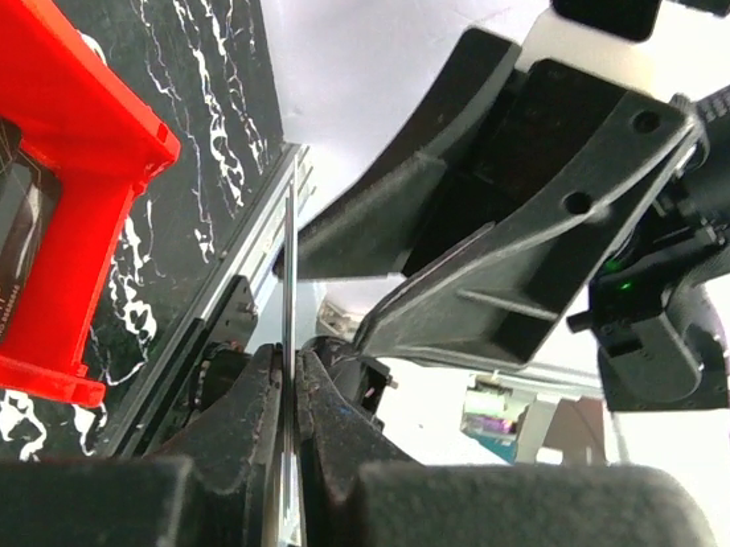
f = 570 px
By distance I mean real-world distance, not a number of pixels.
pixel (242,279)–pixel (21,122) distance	29.3 centimeters
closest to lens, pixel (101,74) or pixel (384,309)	pixel (384,309)
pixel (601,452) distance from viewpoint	94.4 centimeters
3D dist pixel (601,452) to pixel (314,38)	77.3 centimeters
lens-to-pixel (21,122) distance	23.3 centimeters
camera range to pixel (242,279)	51.5 centimeters
